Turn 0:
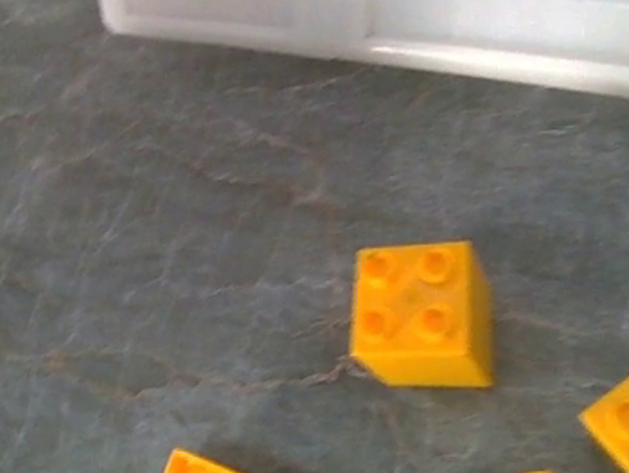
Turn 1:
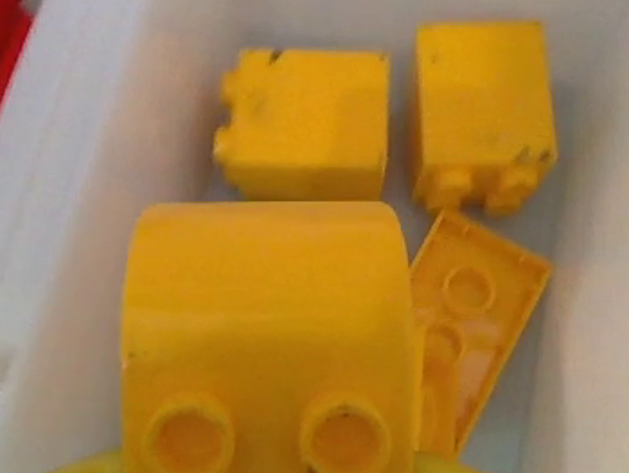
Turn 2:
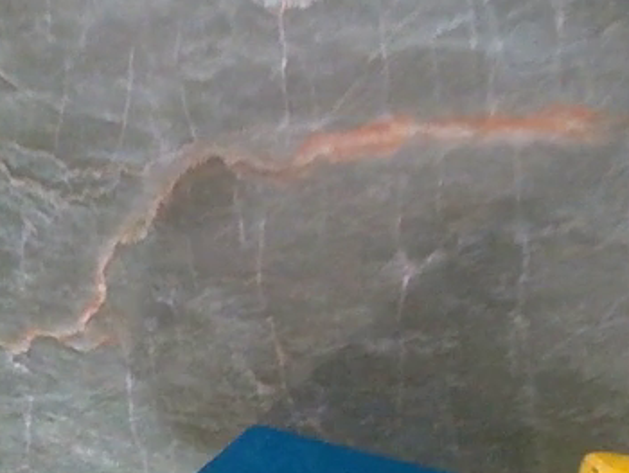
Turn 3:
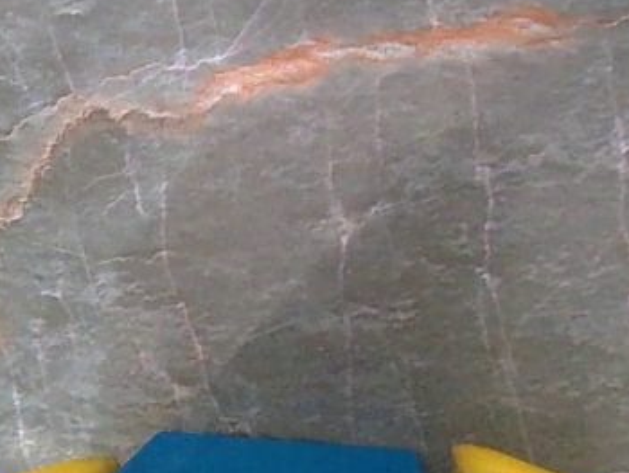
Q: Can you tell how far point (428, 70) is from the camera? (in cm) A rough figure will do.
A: roughly 10 centimetres
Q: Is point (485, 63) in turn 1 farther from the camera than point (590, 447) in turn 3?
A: yes
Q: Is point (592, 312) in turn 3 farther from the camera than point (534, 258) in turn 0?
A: no
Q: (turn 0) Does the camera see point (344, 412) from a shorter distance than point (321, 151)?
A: yes
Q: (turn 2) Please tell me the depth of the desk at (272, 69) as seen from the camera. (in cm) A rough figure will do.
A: roughly 14 centimetres
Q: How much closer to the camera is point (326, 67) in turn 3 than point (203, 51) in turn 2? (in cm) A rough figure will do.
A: 3 centimetres
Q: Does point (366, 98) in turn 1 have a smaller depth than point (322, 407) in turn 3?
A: no
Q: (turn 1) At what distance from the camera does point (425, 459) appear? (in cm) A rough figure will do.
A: roughly 9 centimetres
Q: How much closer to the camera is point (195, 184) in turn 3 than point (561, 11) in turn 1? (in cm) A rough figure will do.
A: 7 centimetres
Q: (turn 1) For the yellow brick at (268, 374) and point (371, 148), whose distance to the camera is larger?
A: point (371, 148)
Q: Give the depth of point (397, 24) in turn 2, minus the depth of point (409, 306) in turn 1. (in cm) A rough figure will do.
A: 5 centimetres
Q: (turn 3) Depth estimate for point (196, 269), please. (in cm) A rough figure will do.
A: roughly 11 centimetres
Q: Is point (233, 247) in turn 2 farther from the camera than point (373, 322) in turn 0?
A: no
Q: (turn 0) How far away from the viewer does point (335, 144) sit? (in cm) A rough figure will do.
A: roughly 27 centimetres
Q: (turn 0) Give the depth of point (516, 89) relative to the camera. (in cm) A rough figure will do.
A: roughly 25 centimetres
